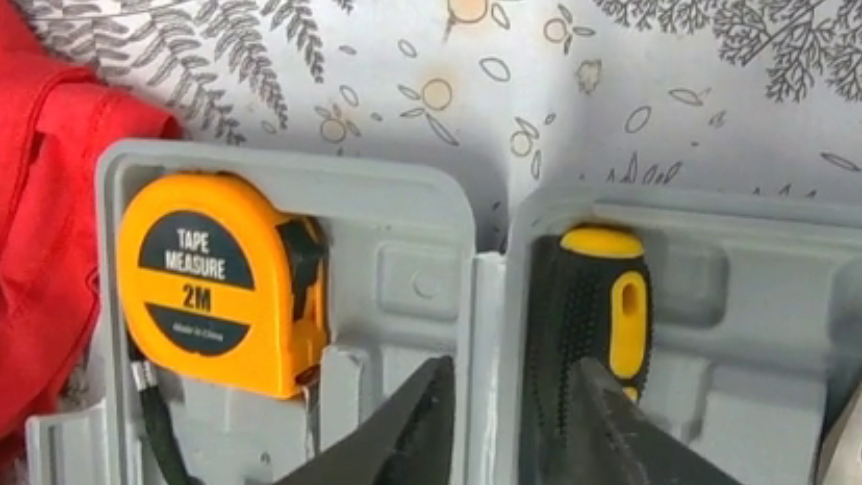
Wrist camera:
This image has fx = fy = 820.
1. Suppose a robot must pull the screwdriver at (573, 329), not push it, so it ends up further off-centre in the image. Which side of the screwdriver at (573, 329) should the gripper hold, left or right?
right
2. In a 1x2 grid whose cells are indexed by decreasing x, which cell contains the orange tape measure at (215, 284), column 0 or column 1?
column 1
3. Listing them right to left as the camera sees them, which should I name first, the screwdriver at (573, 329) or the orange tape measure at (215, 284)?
the screwdriver
